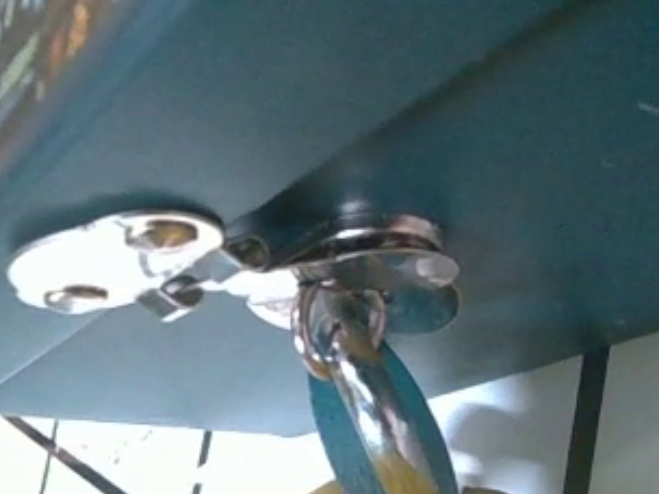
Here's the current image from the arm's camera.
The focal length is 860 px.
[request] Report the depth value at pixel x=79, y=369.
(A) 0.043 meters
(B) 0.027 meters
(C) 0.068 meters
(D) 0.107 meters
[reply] D
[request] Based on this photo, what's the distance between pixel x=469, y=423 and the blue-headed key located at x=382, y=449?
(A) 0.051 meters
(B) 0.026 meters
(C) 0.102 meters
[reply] A
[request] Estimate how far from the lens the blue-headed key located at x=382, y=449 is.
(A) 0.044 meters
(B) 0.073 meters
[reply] B
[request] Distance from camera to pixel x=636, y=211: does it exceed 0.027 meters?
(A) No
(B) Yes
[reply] B
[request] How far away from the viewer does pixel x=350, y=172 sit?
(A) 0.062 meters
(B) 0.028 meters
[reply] A
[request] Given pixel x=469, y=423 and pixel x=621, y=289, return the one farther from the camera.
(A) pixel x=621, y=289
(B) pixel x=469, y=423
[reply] B
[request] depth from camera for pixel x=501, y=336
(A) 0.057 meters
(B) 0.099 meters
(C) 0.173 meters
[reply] B
